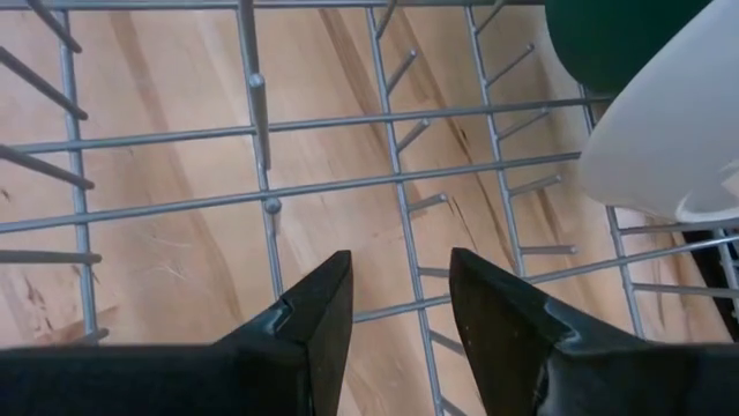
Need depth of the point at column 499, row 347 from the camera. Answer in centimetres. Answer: 7.6
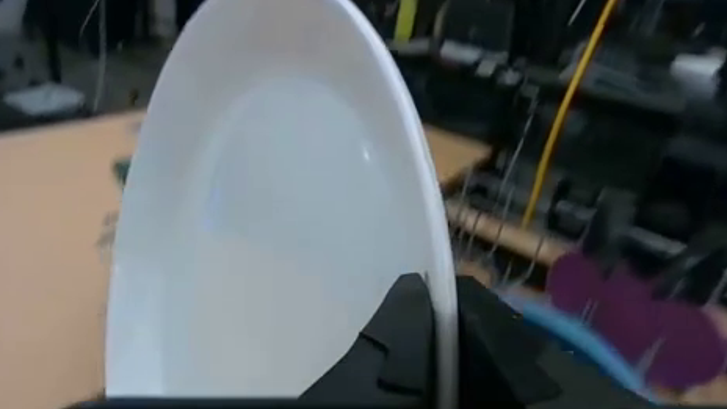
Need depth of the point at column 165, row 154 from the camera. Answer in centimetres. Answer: 22.6
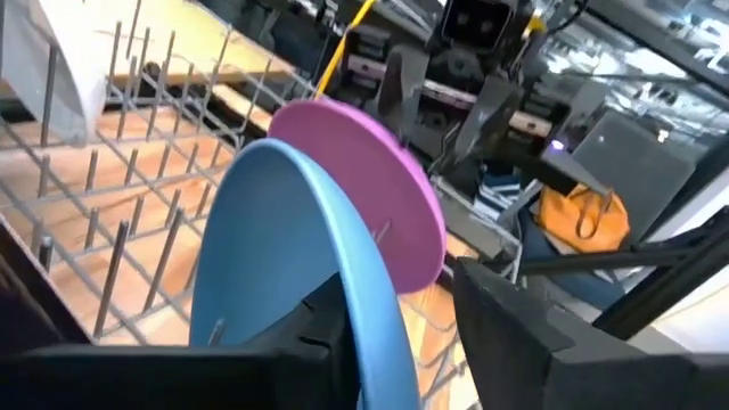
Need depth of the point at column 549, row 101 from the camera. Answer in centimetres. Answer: 28.6
